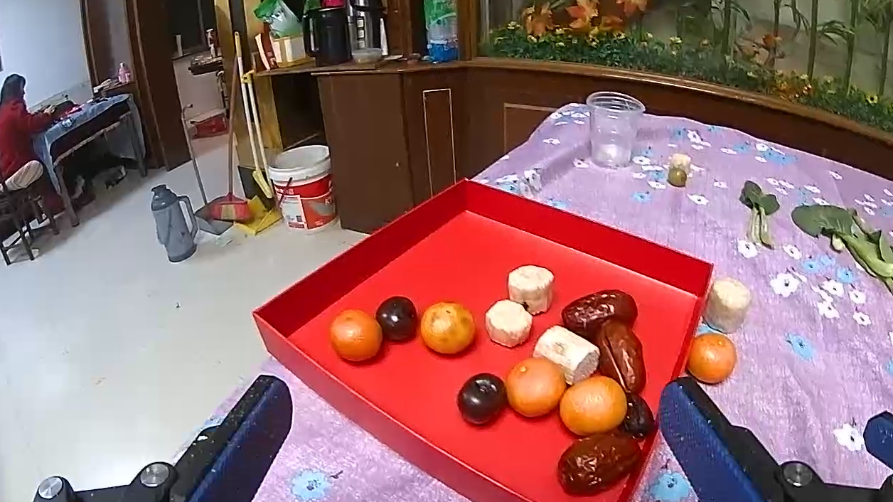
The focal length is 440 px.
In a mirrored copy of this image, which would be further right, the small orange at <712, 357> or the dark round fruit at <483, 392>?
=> The dark round fruit.
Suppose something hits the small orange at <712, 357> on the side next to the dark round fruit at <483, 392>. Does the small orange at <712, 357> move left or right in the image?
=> Right.
